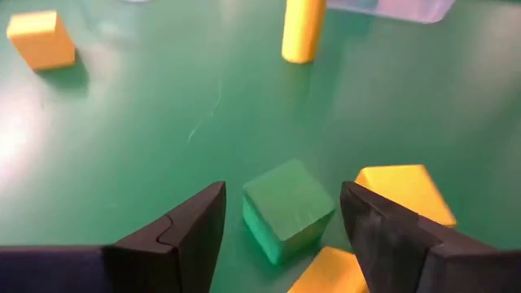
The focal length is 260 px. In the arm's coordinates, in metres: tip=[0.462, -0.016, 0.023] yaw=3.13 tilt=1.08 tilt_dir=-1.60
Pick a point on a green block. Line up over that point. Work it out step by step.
Green block: pixel (288, 207)
Spot straight below the gripper: (286, 195)
Offset right in the image ≈ 0.000 m
Offset up in the image ≈ -0.006 m
Image right, in the arm's axes = (cos(yaw), sin(yaw)) = (cos(3.13), sin(3.13)) = (-1.000, 0.012)
Image up, in the arm's axes = (-sin(yaw), cos(yaw)) = (-0.012, -1.000)
Move = offset right * image right + offset up * image up = 0.000 * (-1.000, 0.012) + (-0.006) * (-0.012, -1.000) = (0.000, 0.006) m
Goal = tip + move = (0.462, -0.016) + (0.000, 0.006) = (0.462, -0.010) m
Distance to move = sqrt(0.000^2 + 0.006^2) = 0.006 m
Already lined up (within 0.02 m)? 0.006 < 0.02, so yes
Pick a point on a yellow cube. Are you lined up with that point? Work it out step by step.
Yellow cube: pixel (331, 276)
Spot straight below the gripper: (286, 195)
Offset right in the image ≈ 0.019 m
Offset up in the image ≈ -0.026 m
Image right, in the arm's axes = (cos(yaw), sin(yaw)) = (cos(3.13), sin(3.13)) = (-1.000, 0.012)
Image up, in the arm's axes = (-sin(yaw), cos(yaw)) = (-0.012, -1.000)
Move = offset right * image right + offset up * image up = 0.019 * (-1.000, 0.012) + (-0.026) * (-0.012, -1.000) = (-0.019, 0.026) m
Goal = tip + move = (0.462, -0.016) + (-0.019, 0.026) = (0.443, 0.010) m
Distance to move = sqrt((-0.019)^2 + 0.026^2) = 0.032 m
Lined up (within 0.02 m)? 0.032 >= 0.02, so no
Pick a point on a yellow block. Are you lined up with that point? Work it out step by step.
Yellow block: pixel (38, 37)
Spot straight below the gripper: (286, 195)
Offset right in the image ≈ -0.179 m
Offset up in the image ≈ 0.134 m
Image right, in the arm's axes = (cos(yaw), sin(yaw)) = (cos(3.13), sin(3.13)) = (-1.000, 0.012)
Image up, in the arm's axes = (-sin(yaw), cos(yaw)) = (-0.012, -1.000)
Move = offset right * image right + offset up * image up = -0.179 * (-1.000, 0.012) + 0.134 * (-0.012, -1.000) = (0.177, -0.136) m
Goal = tip + move = (0.462, -0.016) + (0.177, -0.136) = (0.639, -0.152) m
Distance to move = sqrt(0.177^2 + (-0.136)^2) = 0.223 m
Lined up (within 0.02 m)? 0.223 >= 0.02, so no
